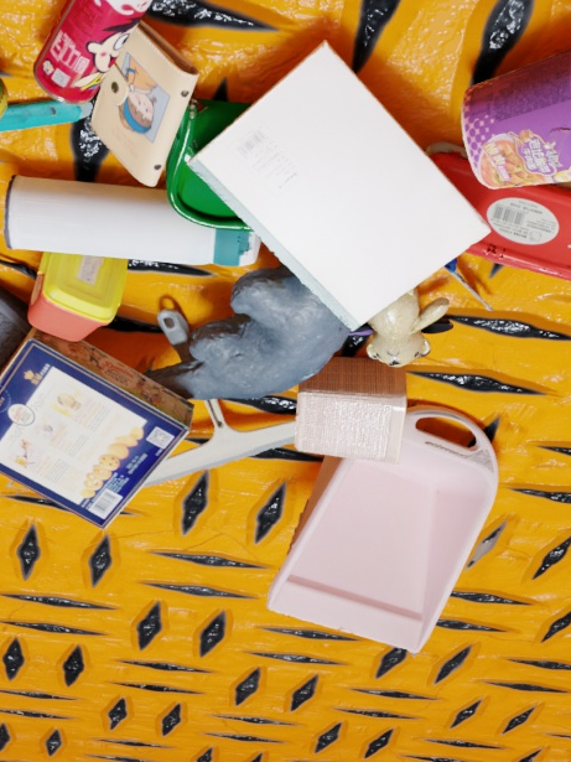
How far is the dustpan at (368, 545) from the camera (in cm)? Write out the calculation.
Edges: (444, 408), (348, 634)
True span across the view ≈ 28.2 cm
Span in pixels = √((444 − 348)² + (634 − 408)²) = 246 px
Focal length ≈ 1140 px
Distance = focal length × true span / span in pixels = 1140 × 28.2 / 246 = 130.7 cm
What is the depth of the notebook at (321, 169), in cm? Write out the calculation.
Edges: (254, 102), (417, 286)
True span across the view ≈ 20.0 cm
Span in pixels = √((417 − 254)² + (286 − 102)²) = 246 px
Distance = focal length × true span / span in pixels = 1140 × 20.0 / 246 = 92.7 cm
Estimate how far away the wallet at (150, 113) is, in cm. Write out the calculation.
Edges: (165, 40), (119, 162)
True span across the view ≈ 10.4 cm
Span in pixels = √((165 − 119)² + (162 − 40)²) = 130 px
Distance = focal length × true span / span in pixels = 1140 × 10.4 / 130 = 91.2 cm
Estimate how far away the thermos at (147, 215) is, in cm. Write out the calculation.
Edges: (3, 217), (259, 241)
True span across the view ≈ 23.0 cm
Span in pixels = √((259 − 3)² + (241 − 217)²) = 257 px
Distance = focal length × true span / span in pixels = 1140 × 23.0 / 257 = 102.0 cm
